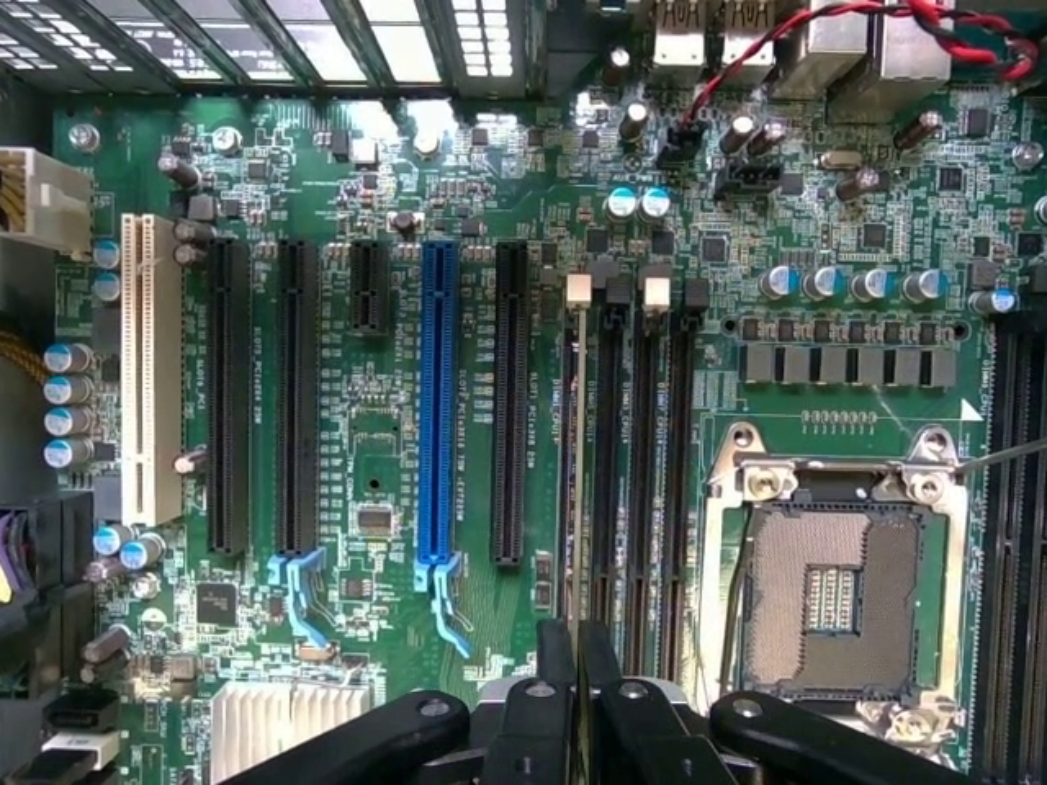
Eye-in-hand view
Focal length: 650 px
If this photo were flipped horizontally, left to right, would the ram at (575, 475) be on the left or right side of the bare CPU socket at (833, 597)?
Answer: right
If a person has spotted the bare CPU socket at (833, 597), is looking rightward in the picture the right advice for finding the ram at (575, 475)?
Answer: no
